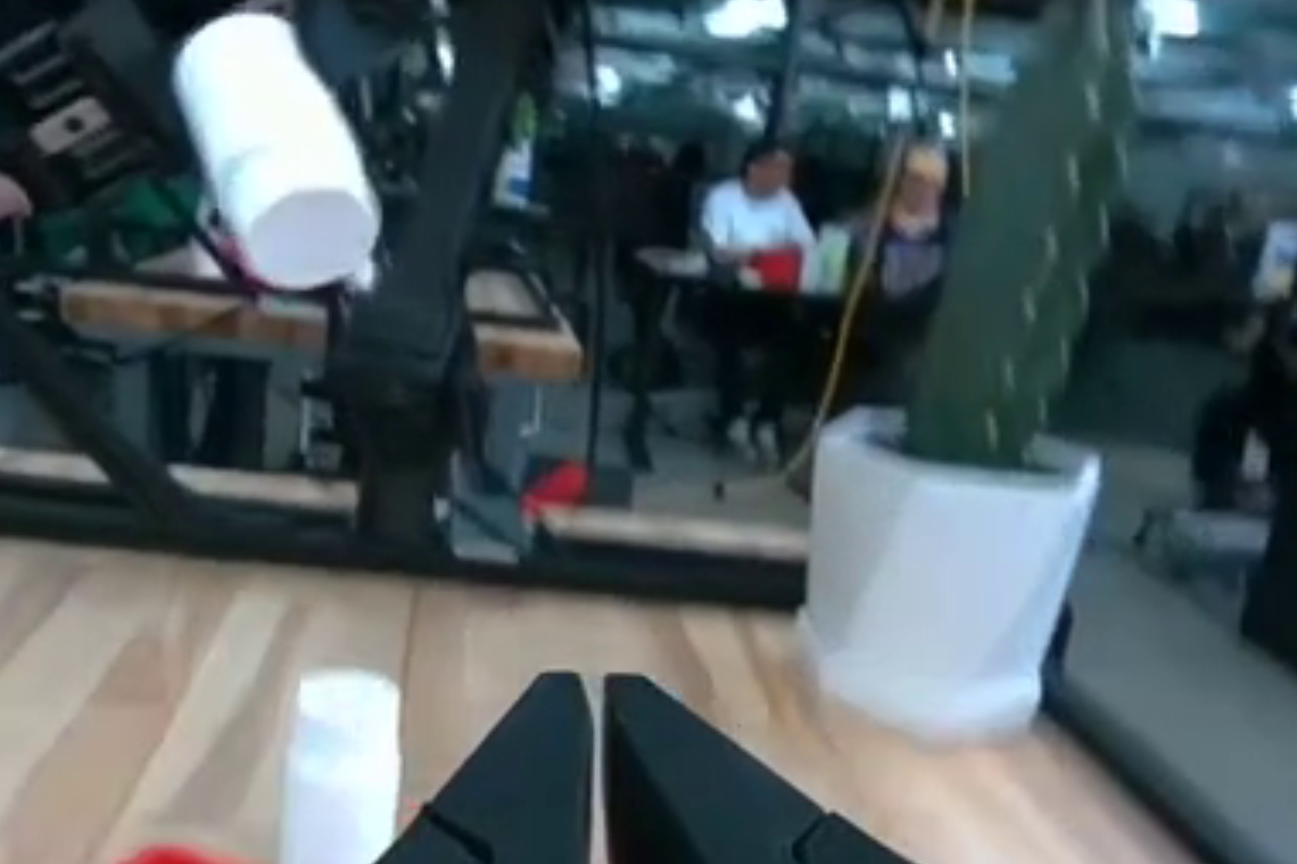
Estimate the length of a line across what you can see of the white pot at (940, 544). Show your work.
Real span ≈ 12.7 cm
Edge pixels: (809, 556), (1061, 602)
Span in the image = √((1061 − 809)² + (602 − 556)²) = 256 px
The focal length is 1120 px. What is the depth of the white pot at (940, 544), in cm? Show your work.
Depth = focal length × real span ÷ span in the image = 1120 × 12.7 ÷ 256 = 55.6 cm
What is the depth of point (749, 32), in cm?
409.8
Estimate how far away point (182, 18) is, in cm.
36.3
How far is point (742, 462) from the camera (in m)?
3.855
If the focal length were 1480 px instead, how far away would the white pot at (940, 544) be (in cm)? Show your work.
Depth = focal length × real span ÷ span in the image = 1480 × 12.7 ÷ 256 = 73.4 cm
